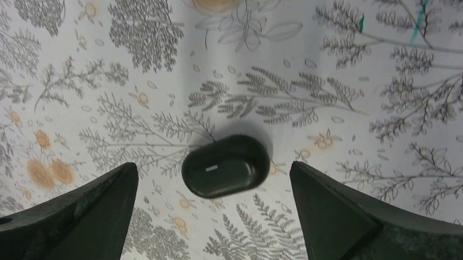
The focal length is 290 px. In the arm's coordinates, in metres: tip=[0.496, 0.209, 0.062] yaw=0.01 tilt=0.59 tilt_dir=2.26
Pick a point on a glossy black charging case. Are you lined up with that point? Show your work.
Glossy black charging case: pixel (225, 169)
Going straight down, the gripper lands at: (242, 133)
Error right in the picture ≈ -0.007 m
Error up in the picture ≈ -0.022 m
Picture right, in the arm's axes = (cos(yaw), sin(yaw)) = (cos(0.01), sin(0.01)) = (1.000, 0.010)
Picture up, in the arm's axes = (-sin(yaw), cos(yaw)) = (-0.010, 1.000)
Move = error right · picture right + error up · picture up = -0.007 · (1.000, 0.010) + (-0.022) · (-0.010, 1.000) = (-0.007, -0.022) m
Goal = tip + move = (0.496, 0.209) + (-0.007, -0.022) = (0.489, 0.187) m
Distance to move = √((-0.007)² + (-0.022)²) = 0.023 m
Lined up (within 0.02 m)? 0.023 ≥ 0.02, so no
